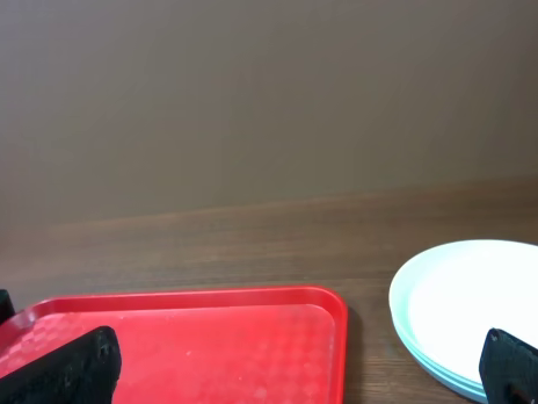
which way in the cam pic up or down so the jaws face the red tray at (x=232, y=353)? Down.
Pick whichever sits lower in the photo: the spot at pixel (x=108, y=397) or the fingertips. The spot at pixel (x=108, y=397).
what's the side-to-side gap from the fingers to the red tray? 0.064 metres left.
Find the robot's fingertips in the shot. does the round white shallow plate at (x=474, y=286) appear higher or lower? Higher.
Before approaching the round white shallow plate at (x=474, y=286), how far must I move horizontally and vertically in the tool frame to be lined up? 0.166 metres right, 0.147 metres down.
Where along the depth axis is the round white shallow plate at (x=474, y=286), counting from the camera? Roughly 0.360 metres.
